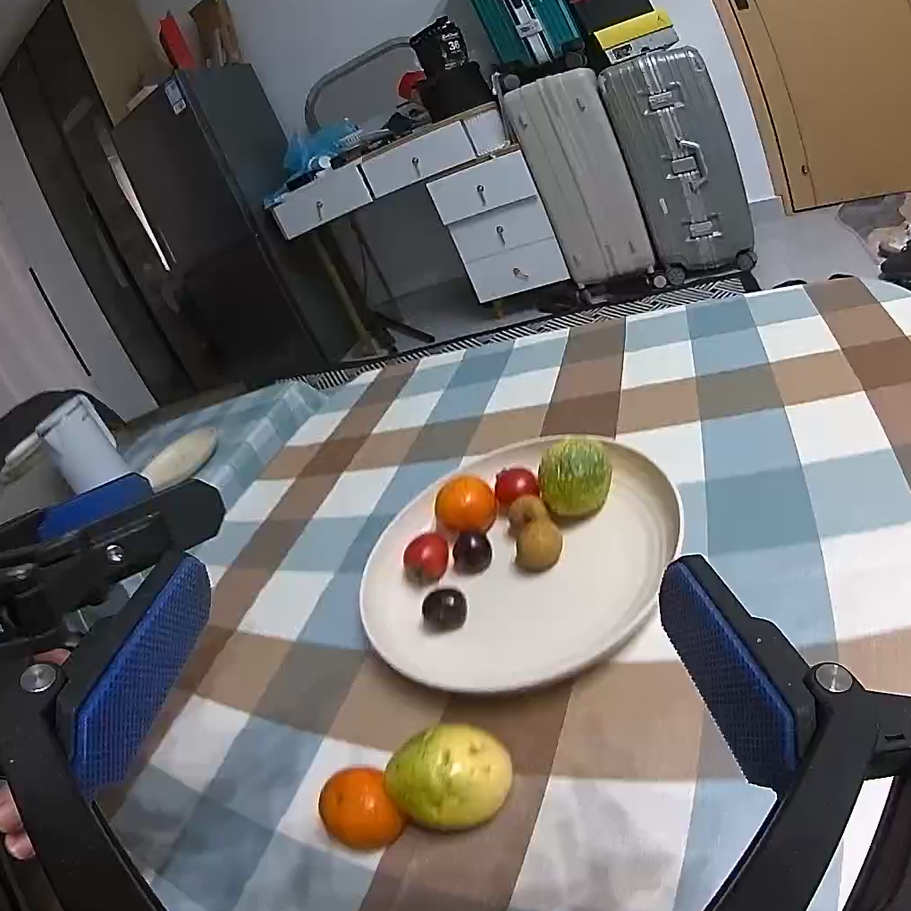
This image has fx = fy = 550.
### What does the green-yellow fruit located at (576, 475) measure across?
4.4 centimeters.

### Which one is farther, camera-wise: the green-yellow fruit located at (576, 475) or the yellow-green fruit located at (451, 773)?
The green-yellow fruit.

